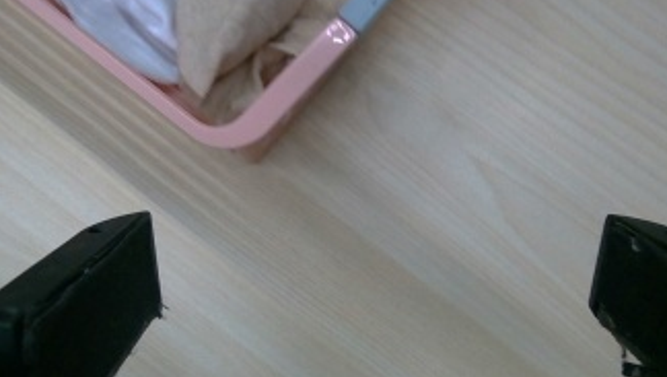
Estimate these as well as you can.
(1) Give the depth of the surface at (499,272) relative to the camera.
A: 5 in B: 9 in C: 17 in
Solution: B: 9 in
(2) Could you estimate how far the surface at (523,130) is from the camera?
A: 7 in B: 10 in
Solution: B: 10 in
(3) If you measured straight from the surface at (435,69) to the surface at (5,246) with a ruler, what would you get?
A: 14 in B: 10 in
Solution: B: 10 in
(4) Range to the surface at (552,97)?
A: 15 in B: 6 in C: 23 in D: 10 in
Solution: D: 10 in
